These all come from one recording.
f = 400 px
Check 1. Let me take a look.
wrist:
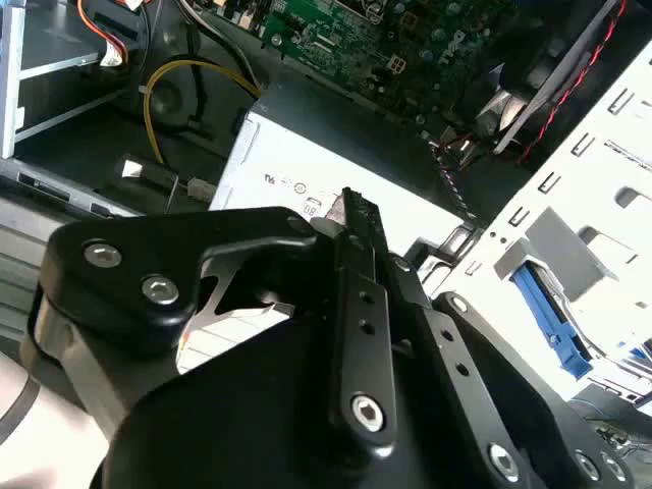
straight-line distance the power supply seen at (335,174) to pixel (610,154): 284 mm.
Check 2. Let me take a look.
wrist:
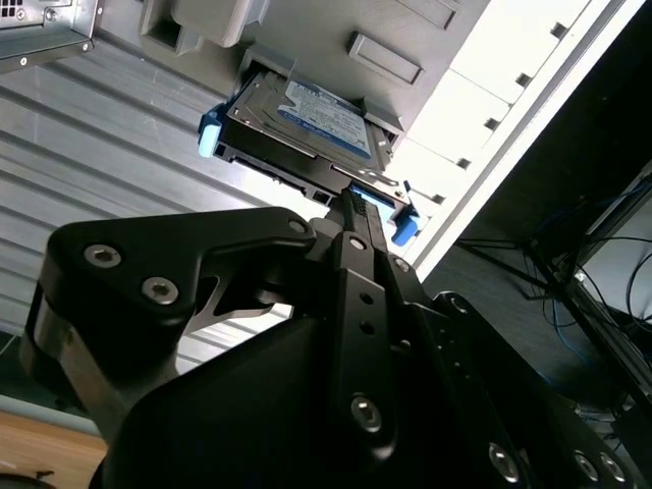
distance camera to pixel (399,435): 70 mm.
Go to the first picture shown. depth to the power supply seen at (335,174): 214 mm.
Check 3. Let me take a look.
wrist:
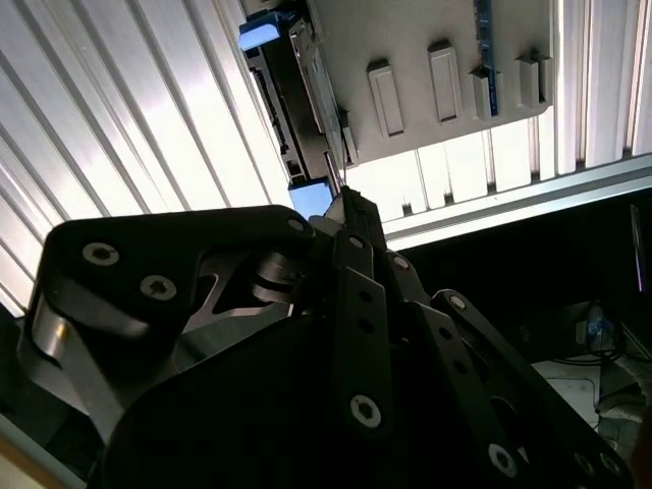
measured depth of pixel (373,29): 292 mm.
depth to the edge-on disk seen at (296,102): 181 mm.
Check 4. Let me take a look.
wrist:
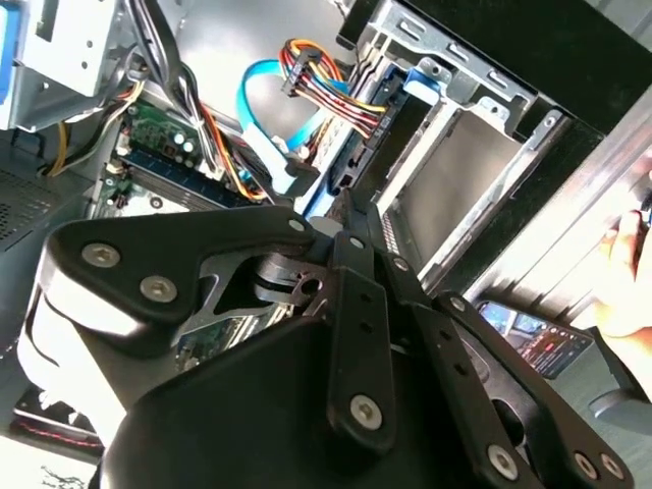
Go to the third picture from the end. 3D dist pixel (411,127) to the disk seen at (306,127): 149 mm.
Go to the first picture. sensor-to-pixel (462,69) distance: 311 mm.
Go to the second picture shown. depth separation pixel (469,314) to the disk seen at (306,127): 107 mm.
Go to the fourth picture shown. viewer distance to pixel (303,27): 318 mm.
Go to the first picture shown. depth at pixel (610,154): 350 mm.
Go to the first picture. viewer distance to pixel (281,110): 223 mm.
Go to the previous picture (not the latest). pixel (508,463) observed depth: 66 mm.
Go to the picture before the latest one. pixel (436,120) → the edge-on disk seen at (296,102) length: 183 mm.
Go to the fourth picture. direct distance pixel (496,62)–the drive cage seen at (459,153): 140 mm.
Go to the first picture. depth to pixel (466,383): 78 mm.
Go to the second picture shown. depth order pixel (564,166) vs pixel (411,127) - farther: Pixel (564,166).
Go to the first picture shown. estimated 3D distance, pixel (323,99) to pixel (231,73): 73 mm.
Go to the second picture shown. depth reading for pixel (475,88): 323 mm.
